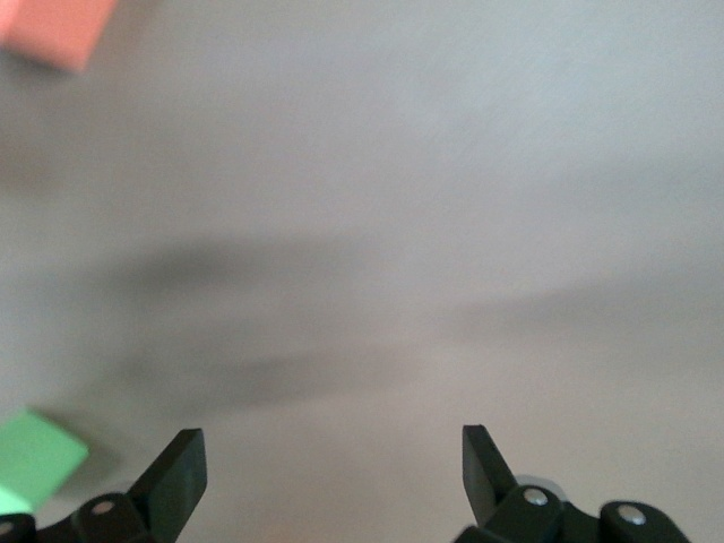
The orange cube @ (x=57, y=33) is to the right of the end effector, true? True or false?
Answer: False.
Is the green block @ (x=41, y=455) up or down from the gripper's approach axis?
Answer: Down.
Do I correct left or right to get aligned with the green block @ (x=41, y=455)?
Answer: Left.
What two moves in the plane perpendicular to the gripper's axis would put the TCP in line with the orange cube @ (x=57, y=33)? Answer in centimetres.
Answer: Left: 16.5 cm and up: 18.6 cm.
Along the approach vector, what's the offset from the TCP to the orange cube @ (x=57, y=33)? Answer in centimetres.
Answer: About 10.9 cm.
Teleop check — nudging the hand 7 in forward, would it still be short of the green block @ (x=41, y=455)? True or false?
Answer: False.
